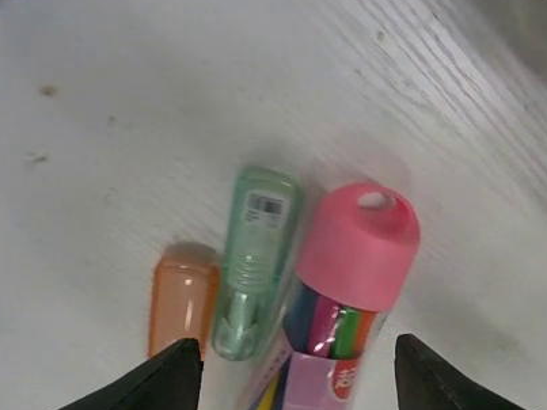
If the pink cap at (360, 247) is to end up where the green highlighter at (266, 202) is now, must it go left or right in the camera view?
Left.
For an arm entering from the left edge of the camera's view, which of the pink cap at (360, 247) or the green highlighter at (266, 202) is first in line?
The green highlighter.
